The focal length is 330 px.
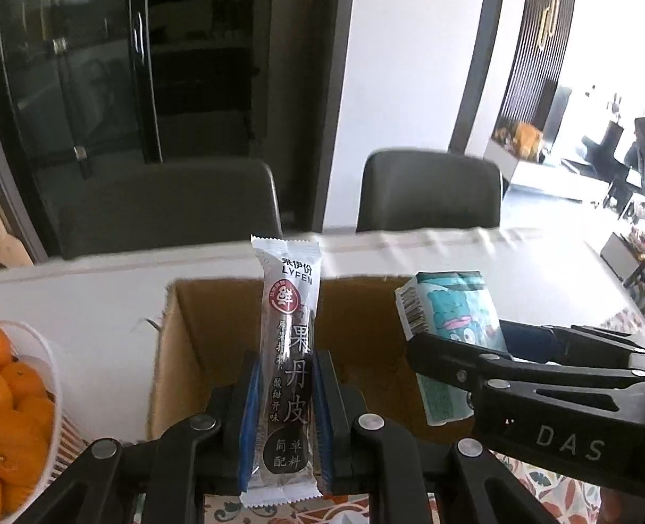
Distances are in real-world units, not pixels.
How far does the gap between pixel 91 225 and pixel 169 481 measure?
512mm

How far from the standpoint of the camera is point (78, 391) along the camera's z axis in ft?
0.93

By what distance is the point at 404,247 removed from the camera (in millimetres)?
554

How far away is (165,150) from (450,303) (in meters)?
2.60

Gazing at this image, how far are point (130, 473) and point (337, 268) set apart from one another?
44.6 centimetres

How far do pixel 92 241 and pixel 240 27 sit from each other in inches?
112.02

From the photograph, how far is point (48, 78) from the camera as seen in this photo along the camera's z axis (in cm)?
79.8

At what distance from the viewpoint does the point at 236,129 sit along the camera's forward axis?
2.59 m

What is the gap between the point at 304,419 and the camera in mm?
104

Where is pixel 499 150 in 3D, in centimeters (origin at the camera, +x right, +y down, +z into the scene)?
(147.7, -92.6, 231.3)

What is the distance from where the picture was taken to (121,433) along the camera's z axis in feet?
0.86

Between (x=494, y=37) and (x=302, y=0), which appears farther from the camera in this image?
(x=494, y=37)

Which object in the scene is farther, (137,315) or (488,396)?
(137,315)

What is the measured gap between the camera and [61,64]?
78.9 centimetres

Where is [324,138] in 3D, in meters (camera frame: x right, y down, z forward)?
(0.015, -0.512, 1.291)

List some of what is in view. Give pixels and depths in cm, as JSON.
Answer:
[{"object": "tissue pack", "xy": [454, 320], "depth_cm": 14.2}, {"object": "open cardboard box", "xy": [172, 341], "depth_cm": 21.5}, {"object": "long snack bar packet", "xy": [286, 341], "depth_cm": 11.4}]

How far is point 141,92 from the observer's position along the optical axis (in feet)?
3.29

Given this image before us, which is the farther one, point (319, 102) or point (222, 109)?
point (222, 109)
